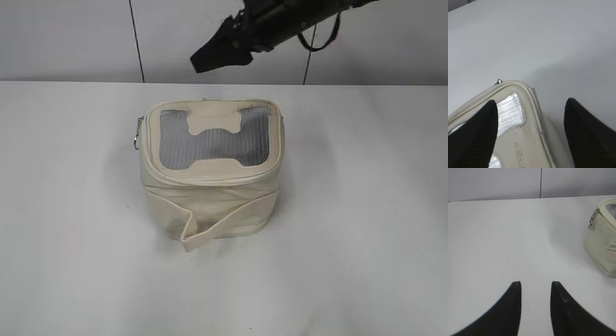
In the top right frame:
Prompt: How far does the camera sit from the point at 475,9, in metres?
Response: Looks like 0.570 m.

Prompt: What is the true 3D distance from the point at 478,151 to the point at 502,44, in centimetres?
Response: They're about 39.7 cm apart.

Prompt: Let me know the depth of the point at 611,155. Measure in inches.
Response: 2.4 in from the camera.

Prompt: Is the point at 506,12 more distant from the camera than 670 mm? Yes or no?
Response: No.

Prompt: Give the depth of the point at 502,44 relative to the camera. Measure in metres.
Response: Its depth is about 0.453 m.

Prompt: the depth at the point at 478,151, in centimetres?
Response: Depth: 8.4 cm.

